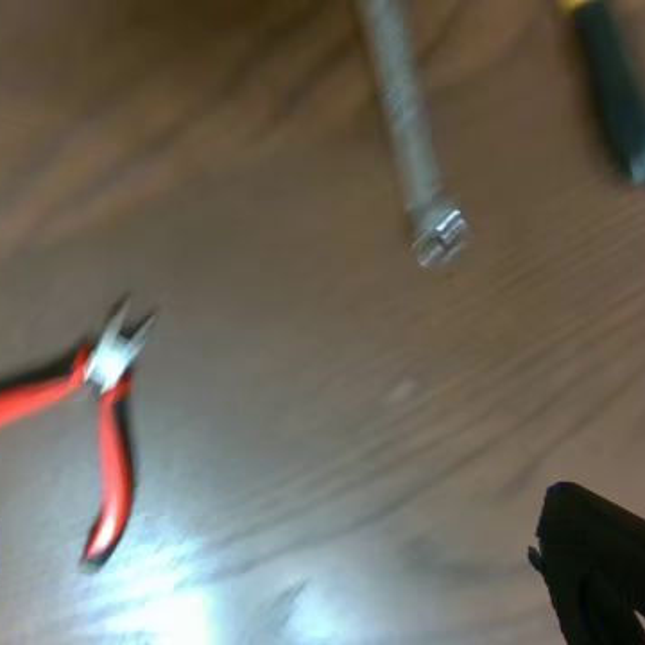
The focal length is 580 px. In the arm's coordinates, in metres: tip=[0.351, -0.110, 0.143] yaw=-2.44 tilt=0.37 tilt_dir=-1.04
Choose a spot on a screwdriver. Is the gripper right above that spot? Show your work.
Screwdriver: pixel (624, 108)
Where the gripper would land: (232, 378)
Gap right in the image ≈ 0.155 m
Gap up in the image ≈ 0.110 m
Image right, in the arm's axes = (cos(yaw), sin(yaw)) = (cos(-2.44), sin(-2.44)) = (-0.764, -0.645)
Image up, in the arm's axes = (-sin(yaw), cos(yaw)) = (0.645, -0.764)
Move = gap right × image right + gap up × image up = 0.155 × (-0.764, -0.645) + 0.110 × (0.645, -0.764) = (-0.047, -0.184) m
Goal = tip + move = (0.351, -0.110) + (-0.047, -0.184) = (0.304, -0.294) m
Length of the move = √((-0.047)² + (-0.184)²) = 0.190 m
Lined up (within 0.02 m)? 0.190 ≥ 0.02, so no
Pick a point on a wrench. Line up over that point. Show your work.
Wrench: pixel (432, 208)
Where the gripper would land: (232, 378)
Gap right in the image ≈ 0.082 m
Gap up in the image ≈ 0.071 m
Image right, in the arm's axes = (cos(yaw), sin(yaw)) = (cos(-2.44), sin(-2.44)) = (-0.764, -0.645)
Image up, in the arm's axes = (-sin(yaw), cos(yaw)) = (0.645, -0.764)
Move = gap right × image right + gap up × image up = 0.082 × (-0.764, -0.645) + 0.071 × (0.645, -0.764) = (-0.017, -0.107) m
Goal = tip + move = (0.351, -0.110) + (-0.017, -0.107) = (0.334, -0.217) m
Length of the move = √((-0.017)² + (-0.107)²) = 0.108 m
Lined up before the move (within 0.02 m)? 0.108 ≥ 0.02, so no
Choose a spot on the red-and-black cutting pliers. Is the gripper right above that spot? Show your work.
Red-and-black cutting pliers: pixel (99, 364)
Where the gripper would land: (232, 378)
Gap right in the image ≈ -0.055 m
Gap up in the image ≈ 0.006 m
Image right, in the arm's axes = (cos(yaw), sin(yaw)) = (cos(-2.44), sin(-2.44)) = (-0.764, -0.645)
Image up, in the arm's axes = (-sin(yaw), cos(yaw)) = (0.645, -0.764)
Move = gap right × image right + gap up × image up = -0.055 × (-0.764, -0.645) + 0.006 × (0.645, -0.764) = (0.046, 0.031) m
Goal = tip + move = (0.351, -0.110) + (0.046, 0.031) = (0.397, -0.079) m
Length of the move = √(0.046² + 0.031²) = 0.055 m
Lined up (within 0.02 m)? 0.055 ≥ 0.02, so no
